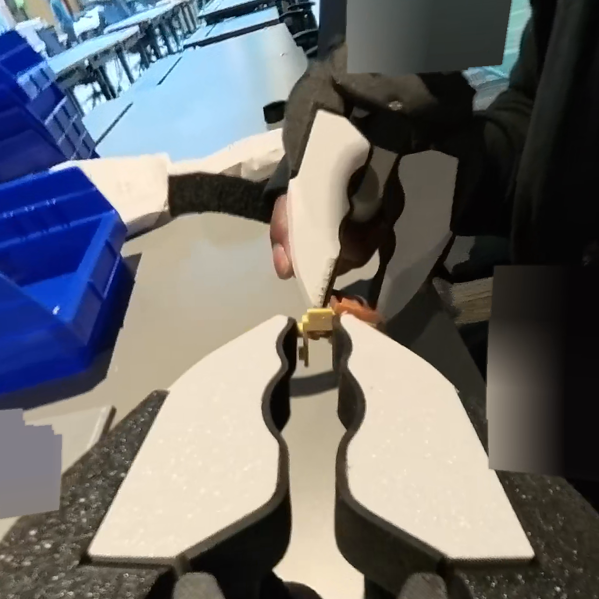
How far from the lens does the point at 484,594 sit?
5.2 centimetres

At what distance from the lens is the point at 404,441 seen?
0.256 ft

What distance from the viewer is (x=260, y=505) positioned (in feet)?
0.217

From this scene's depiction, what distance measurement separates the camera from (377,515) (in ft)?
0.208

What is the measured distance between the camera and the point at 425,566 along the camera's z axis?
5.7cm

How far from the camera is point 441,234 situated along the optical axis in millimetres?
180

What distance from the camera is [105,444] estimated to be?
79 millimetres

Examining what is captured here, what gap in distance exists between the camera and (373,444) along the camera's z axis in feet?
0.254

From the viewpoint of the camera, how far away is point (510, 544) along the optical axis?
5.9cm
